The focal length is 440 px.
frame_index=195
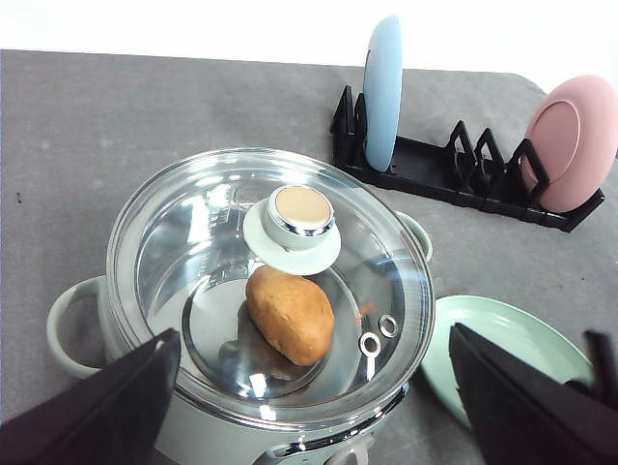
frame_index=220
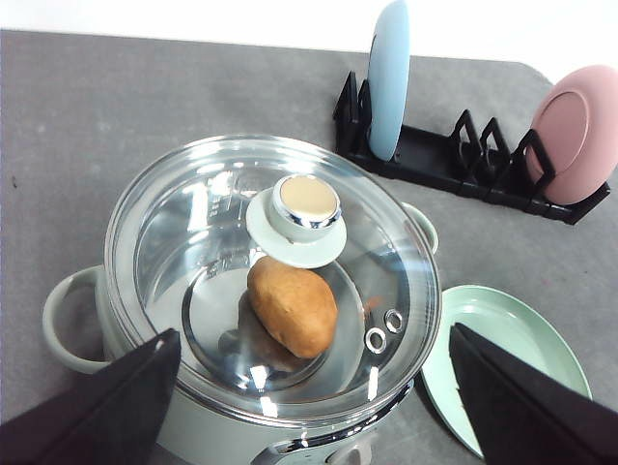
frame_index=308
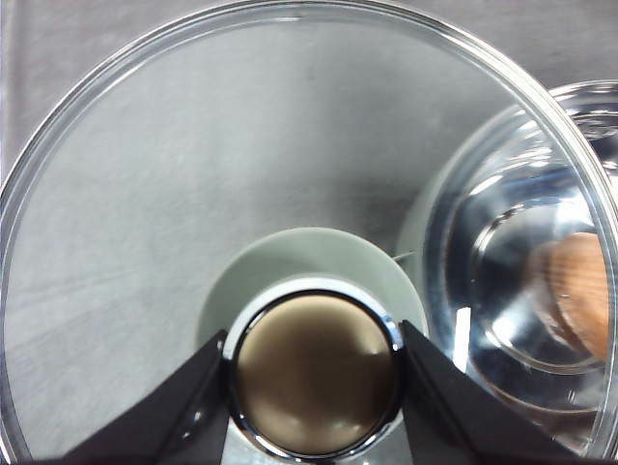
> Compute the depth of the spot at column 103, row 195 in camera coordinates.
In camera coordinates, the spot at column 103, row 195 has a depth of 44.7 centimeters.
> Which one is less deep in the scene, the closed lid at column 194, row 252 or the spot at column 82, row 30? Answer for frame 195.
Of the two, the closed lid at column 194, row 252 and the spot at column 82, row 30, the one nearest the camera is the closed lid at column 194, row 252.
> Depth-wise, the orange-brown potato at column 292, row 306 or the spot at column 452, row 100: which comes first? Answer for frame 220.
Looking at the orange-brown potato at column 292, row 306 and the spot at column 452, row 100, what sits nearer the lens is the orange-brown potato at column 292, row 306.
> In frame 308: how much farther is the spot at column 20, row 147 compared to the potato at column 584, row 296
The additional distance from the camera to the spot at column 20, row 147, beyond the potato at column 584, row 296, is 16.8 centimeters.
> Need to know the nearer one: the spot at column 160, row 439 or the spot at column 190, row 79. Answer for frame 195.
Of the two, the spot at column 160, row 439 and the spot at column 190, row 79, the one nearest the camera is the spot at column 160, row 439.
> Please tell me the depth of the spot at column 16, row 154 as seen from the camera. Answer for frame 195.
The distance from the camera to the spot at column 16, row 154 is 50.2 centimeters.
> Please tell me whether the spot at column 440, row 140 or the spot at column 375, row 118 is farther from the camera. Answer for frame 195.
Of the spot at column 440, row 140 and the spot at column 375, row 118, the one with the larger depth is the spot at column 440, row 140.
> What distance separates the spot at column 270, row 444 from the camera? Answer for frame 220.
The camera depth at the spot at column 270, row 444 is 26.1 centimeters.
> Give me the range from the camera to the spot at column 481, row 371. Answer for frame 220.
The camera depth at the spot at column 481, row 371 is 10.4 centimeters.
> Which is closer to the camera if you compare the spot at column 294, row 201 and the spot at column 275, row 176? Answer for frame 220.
Of the spot at column 275, row 176 and the spot at column 294, row 201, the one nearer the lens is the spot at column 294, row 201.
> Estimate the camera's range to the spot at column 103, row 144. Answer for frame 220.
The spot at column 103, row 144 is at a depth of 52.0 centimeters.
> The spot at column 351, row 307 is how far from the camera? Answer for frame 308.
The spot at column 351, row 307 is at a depth of 10.6 centimeters.
